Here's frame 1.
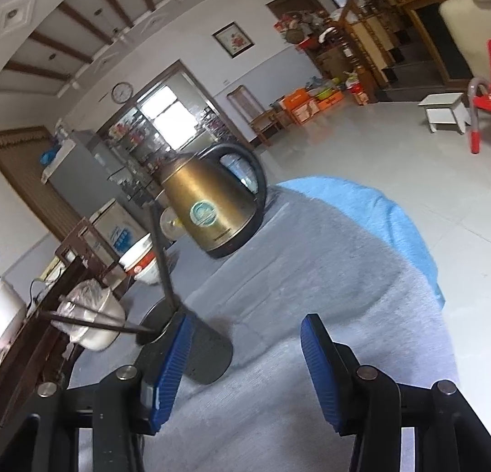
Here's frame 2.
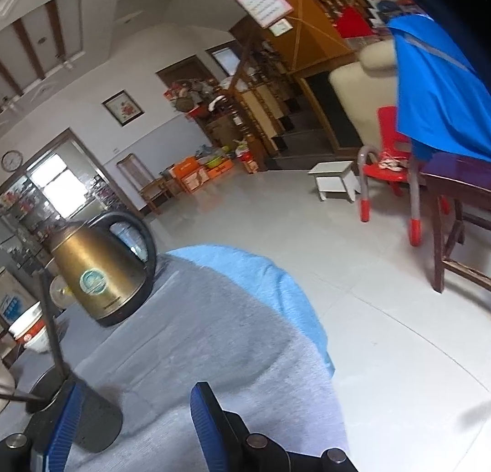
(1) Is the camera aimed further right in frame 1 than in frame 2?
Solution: no
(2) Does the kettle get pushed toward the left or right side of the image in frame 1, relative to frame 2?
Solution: right
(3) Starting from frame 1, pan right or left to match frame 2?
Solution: right
